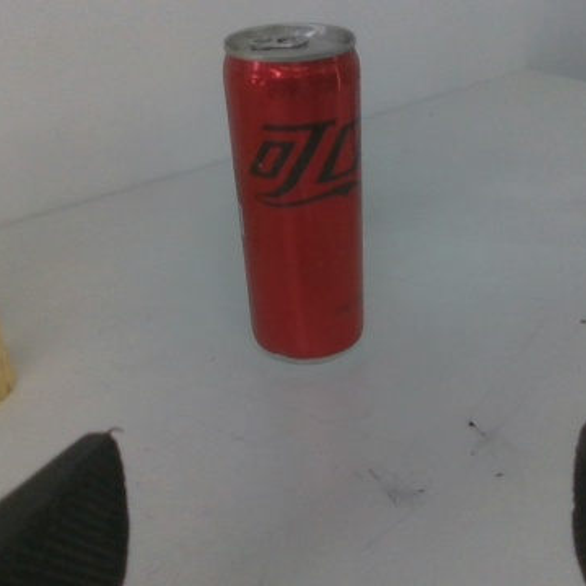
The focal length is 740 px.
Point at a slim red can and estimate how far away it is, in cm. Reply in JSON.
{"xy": [292, 62], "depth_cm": 27.8}
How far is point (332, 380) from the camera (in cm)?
35.0
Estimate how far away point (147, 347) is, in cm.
38.2
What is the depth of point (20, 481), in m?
0.304
